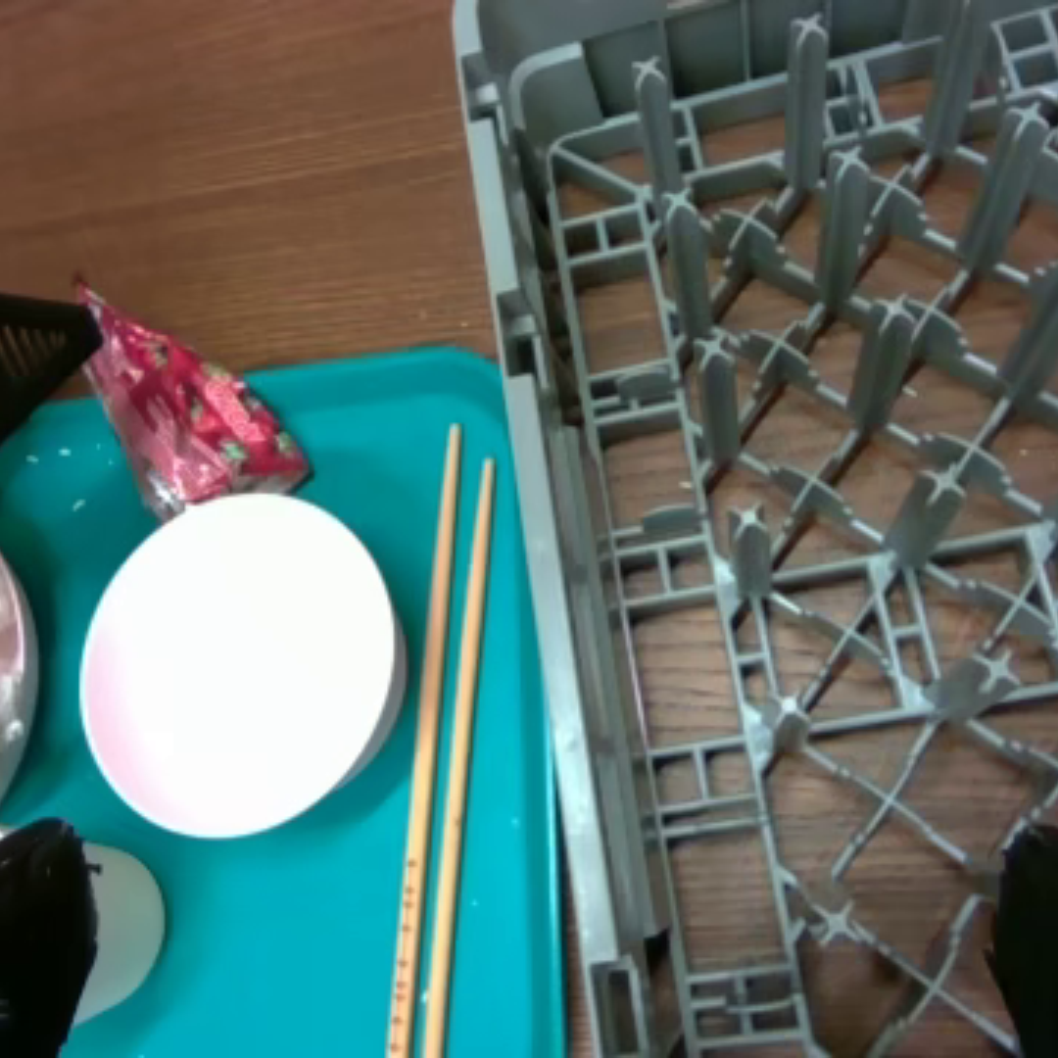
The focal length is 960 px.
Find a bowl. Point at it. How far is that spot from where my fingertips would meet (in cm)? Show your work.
Where the fingertips would meet: pixel (538, 875), depth ≈ 9.5 cm
Bowl: pixel (245, 648), depth ≈ 37.2 cm
Forward = object depth − fingertip depth = 37.2 − 9.5 = 27.7 cm
Right of the fingertips ≈ -11.5 cm
Down from the fingertips ≈ 1.3 cm
Total distance = √(forward² + right² + down²) = √(27.7² + (-11.5)² + 1.3²) = 30.0 cm
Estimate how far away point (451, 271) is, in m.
0.421
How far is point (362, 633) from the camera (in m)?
0.331
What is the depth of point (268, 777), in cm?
35.2
